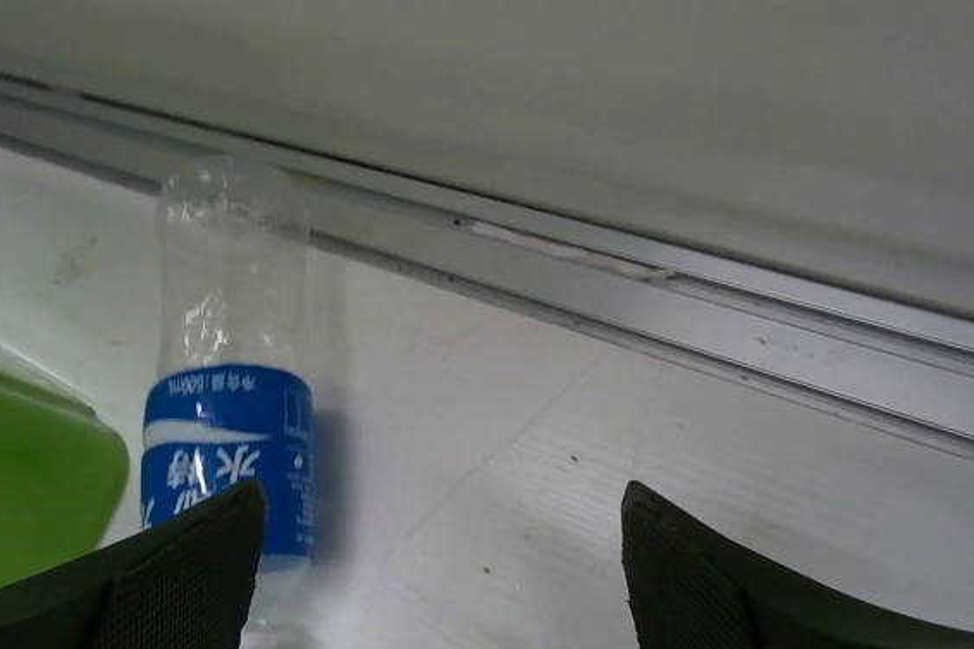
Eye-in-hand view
What's the fingertip-to-target distance if the target is the blue-labelled bottle, in centimetres? No need to be exact.
11 centimeters
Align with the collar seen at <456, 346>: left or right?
I can't spot any collar.
How far from the camera would you say the metal rail seen at <608, 274> is, in centimetres? No need to be exact.
27 centimeters
